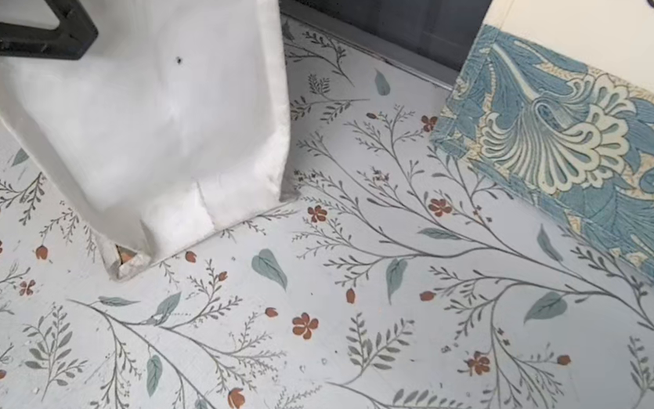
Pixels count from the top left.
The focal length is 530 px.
Question: At what distance from the camera does the spot at 51,163 appear?
A. 15 cm
B. 25 cm
C. 40 cm
D. 9 cm
Answer: B.

Question: Which is nearer in depth, the spot at 312,285 or the spot at 298,103?
A. the spot at 298,103
B. the spot at 312,285
Answer: B.

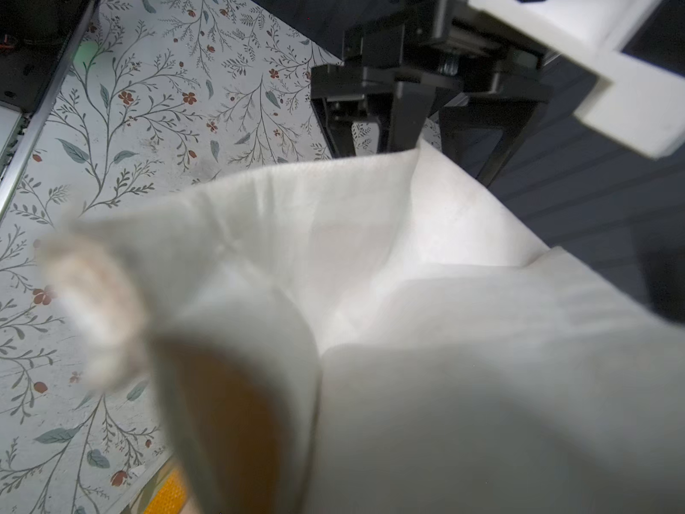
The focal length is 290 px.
Question: At what distance from the camera does the spot at 537,182 appear?
A. 129 cm
B. 88 cm
C. 60 cm
Answer: C.

Question: Which is nearer in depth, the spot at 239,99 or the spot at 615,44?
A. the spot at 239,99
B. the spot at 615,44
Answer: B.

